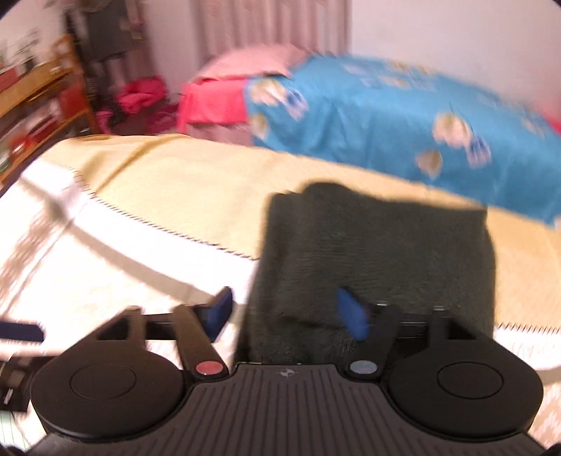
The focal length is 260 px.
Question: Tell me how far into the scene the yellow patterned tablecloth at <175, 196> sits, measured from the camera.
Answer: ~35.6 cm

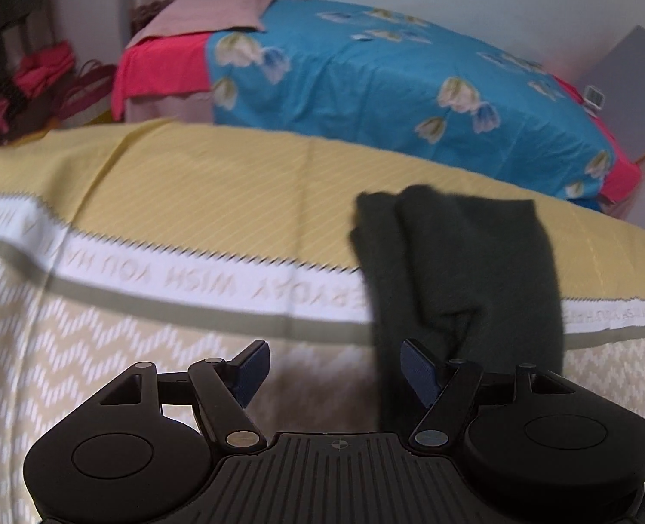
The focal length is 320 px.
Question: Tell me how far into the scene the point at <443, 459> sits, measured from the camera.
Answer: ~5.3 cm

